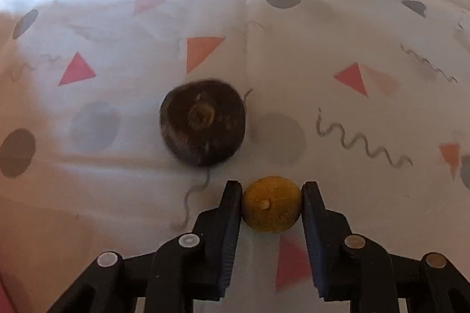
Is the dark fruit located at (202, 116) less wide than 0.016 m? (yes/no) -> no
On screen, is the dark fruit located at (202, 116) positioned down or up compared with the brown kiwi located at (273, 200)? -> up
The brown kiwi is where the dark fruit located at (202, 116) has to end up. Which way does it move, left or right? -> right
